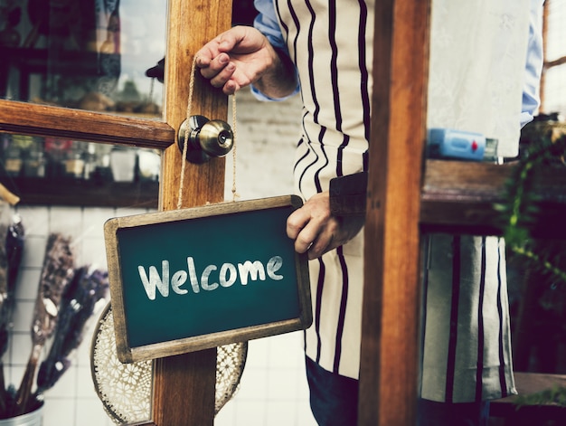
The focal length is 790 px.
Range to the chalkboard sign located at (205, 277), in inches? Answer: 43.0 in
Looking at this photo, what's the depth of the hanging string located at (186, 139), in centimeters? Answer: 117.0 cm
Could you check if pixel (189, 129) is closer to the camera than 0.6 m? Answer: No
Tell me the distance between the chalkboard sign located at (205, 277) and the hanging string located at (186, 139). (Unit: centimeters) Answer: 21.5 cm
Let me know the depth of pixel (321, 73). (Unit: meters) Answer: 1.183 m
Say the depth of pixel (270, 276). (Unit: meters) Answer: 1.118 m
